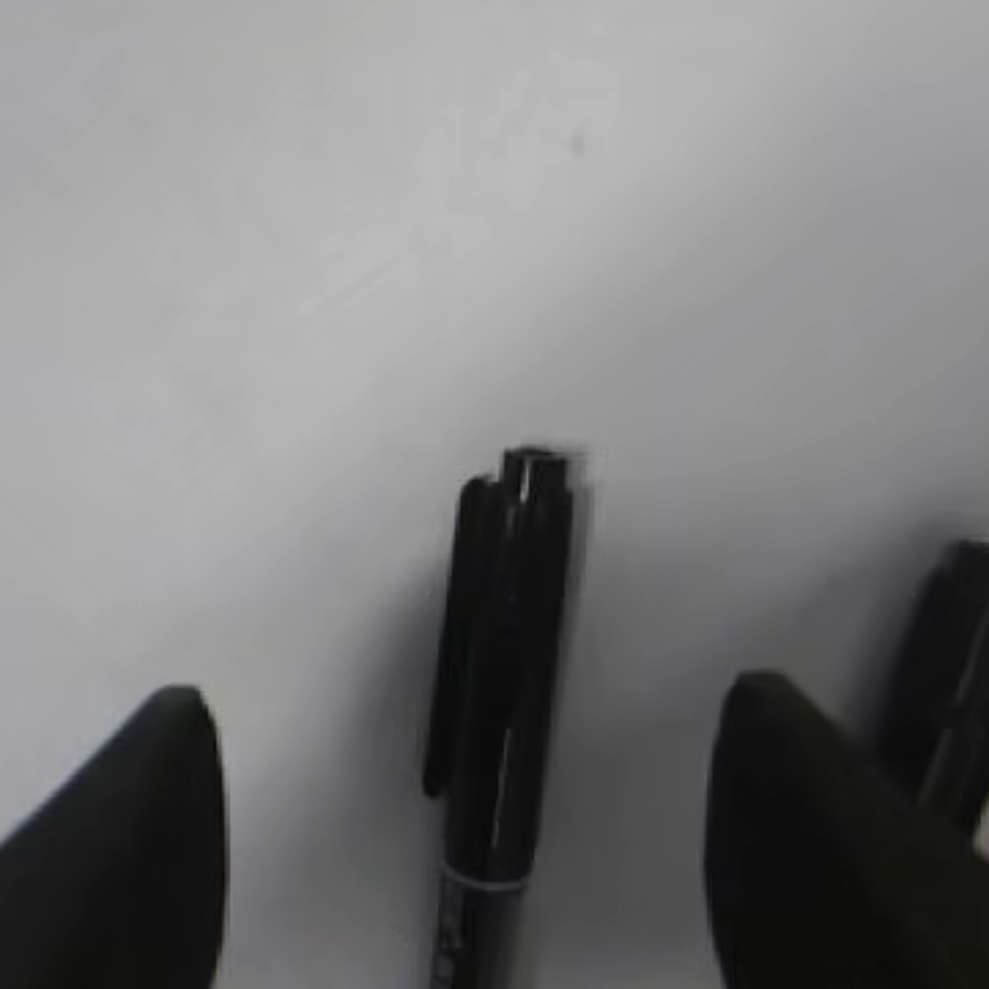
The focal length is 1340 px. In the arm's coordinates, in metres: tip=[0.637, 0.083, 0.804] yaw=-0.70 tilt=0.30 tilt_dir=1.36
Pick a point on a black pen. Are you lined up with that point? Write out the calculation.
Black pen: pixel (516, 519)
Spot straight below the gripper: (505, 679)
Offset right in the picture ≈ 0.000 m
Offset up in the picture ≈ 0.018 m
Picture right, in the arm's axes = (cos(yaw), sin(yaw)) = (cos(-0.70), sin(-0.70)) = (0.765, -0.644)
Picture up, in the arm's axes = (-sin(yaw), cos(yaw)) = (0.644, 0.765)
Move = offset right · picture right + offset up · picture up = 0.000 · (0.765, -0.644) + 0.018 · (0.644, 0.765) = (0.012, 0.014) m
Target = tip + move = (0.637, 0.083) + (0.012, 0.014) = (0.649, 0.097) m
Length of the move = √(0.012² + 0.014²) = 0.018 m
Lined up (within 0.02 m)? 0.018 < 0.02, so yes
